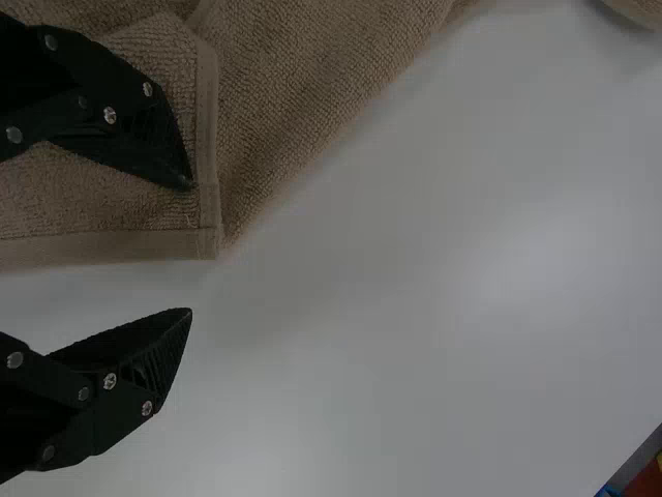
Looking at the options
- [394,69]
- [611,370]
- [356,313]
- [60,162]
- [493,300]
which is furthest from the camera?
[611,370]

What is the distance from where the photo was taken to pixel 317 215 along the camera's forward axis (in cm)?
22.6

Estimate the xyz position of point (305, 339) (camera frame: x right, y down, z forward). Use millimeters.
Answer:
(-17, 54, 236)

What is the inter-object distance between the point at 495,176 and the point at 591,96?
97mm

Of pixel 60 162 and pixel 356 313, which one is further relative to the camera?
pixel 356 313

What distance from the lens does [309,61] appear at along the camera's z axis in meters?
0.20

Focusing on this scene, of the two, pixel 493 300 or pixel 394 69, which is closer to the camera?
pixel 394 69

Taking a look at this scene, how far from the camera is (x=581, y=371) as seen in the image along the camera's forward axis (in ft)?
1.06

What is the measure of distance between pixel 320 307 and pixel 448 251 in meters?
0.09

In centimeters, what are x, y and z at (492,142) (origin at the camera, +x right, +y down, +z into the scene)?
(10.1, -6.7, 26.1)

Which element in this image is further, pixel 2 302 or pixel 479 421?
pixel 479 421

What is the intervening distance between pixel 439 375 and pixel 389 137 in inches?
6.33

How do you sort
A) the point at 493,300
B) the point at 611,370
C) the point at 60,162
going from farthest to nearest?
the point at 611,370, the point at 493,300, the point at 60,162

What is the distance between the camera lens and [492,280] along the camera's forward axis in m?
0.28

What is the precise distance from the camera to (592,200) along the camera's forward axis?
300mm

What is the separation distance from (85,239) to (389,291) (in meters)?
0.16

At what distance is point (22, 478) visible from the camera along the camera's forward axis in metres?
0.20

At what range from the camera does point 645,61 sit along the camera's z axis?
0.30 m

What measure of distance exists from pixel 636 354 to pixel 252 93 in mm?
372

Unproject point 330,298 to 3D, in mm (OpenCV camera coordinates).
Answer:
(-3, 31, 237)

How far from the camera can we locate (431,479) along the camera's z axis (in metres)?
0.29

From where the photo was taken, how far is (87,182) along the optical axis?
174mm

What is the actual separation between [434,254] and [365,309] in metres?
0.06
